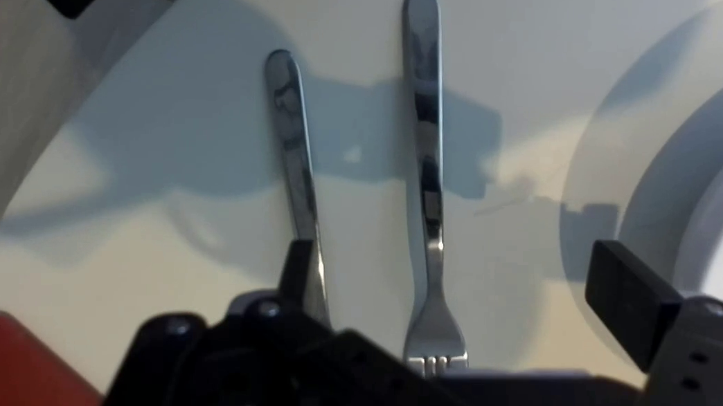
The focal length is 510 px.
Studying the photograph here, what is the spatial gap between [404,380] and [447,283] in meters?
0.15

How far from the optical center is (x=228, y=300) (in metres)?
0.23

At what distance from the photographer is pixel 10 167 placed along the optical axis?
101.5cm

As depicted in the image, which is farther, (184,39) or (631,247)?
(631,247)

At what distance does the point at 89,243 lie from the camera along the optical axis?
0.23 metres

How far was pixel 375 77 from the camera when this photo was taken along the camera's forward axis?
0.20m

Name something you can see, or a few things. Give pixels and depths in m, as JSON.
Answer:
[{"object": "fork", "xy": [428, 124], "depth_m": 0.207}, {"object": "spoon", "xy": [296, 139], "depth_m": 0.208}]

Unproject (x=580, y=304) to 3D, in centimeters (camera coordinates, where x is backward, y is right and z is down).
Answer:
(-23.0, 9.9, 4.6)

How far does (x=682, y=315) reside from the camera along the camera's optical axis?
0.11 meters

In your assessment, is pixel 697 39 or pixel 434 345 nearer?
pixel 697 39

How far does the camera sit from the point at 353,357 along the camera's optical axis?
91 mm

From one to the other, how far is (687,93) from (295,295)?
0.18 m

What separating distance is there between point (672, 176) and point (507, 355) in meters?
0.10

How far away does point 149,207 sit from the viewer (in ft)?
0.73

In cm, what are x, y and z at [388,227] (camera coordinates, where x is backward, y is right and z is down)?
(-22.3, 1.2, 1.1)

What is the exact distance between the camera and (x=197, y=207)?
0.22 meters

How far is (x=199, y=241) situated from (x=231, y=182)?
1.25 inches

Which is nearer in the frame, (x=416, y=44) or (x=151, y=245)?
(x=416, y=44)
